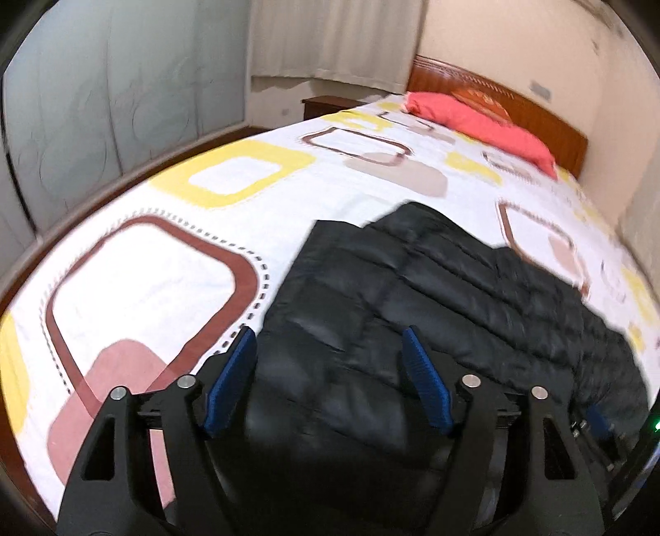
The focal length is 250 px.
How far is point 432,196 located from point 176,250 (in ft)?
1.366

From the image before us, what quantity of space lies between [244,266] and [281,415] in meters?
0.168

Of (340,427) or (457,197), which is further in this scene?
(457,197)

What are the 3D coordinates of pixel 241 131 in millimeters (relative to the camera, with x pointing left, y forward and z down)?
(895, 2101, -1315)

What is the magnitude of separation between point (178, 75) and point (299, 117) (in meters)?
1.133

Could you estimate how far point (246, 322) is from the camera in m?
0.205

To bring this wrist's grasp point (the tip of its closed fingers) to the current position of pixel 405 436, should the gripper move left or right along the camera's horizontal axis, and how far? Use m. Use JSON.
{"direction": "right", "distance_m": 0.038}

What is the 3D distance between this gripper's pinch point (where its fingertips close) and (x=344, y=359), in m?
0.023

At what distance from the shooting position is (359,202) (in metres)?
0.364

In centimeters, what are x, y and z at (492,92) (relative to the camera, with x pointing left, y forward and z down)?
(-107.2, 114.0, -116.7)

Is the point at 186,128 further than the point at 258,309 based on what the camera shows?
Yes

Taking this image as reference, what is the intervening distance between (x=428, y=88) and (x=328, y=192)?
1610 millimetres

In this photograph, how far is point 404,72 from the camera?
126.6cm

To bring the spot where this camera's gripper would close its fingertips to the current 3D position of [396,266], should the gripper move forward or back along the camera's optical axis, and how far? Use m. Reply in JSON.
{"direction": "forward", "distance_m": 0.074}

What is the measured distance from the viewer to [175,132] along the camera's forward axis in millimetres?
1510

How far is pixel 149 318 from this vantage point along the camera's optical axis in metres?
0.188

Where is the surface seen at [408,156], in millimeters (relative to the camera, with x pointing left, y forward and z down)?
(-186, 562, -272)

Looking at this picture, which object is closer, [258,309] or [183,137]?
[258,309]

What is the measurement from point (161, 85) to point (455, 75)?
2.056 metres

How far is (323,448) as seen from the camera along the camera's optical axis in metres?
0.103

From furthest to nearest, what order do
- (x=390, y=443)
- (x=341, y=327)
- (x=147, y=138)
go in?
(x=147, y=138), (x=341, y=327), (x=390, y=443)

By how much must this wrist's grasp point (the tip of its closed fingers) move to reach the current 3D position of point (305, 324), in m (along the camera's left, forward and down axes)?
(0.017, 0.024, 0.002)

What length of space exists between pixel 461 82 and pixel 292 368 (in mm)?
1906

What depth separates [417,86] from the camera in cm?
135.1

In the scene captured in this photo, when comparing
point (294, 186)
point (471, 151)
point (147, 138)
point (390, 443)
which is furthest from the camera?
point (147, 138)

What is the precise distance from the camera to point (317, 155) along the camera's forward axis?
477 millimetres

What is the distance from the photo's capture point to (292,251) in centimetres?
27.1
